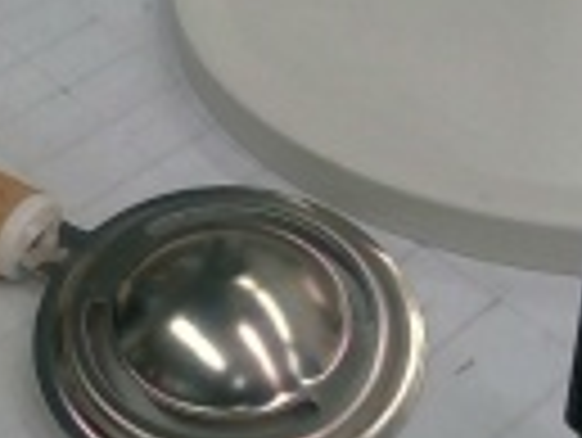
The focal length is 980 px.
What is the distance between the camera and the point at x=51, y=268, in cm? 19.8 cm
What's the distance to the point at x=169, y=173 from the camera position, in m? 0.222 m
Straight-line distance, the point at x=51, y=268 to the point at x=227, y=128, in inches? 2.3 in
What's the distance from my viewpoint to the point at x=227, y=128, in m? 0.231 m
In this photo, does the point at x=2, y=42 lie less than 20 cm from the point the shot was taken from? no
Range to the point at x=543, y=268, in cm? 19.9 cm
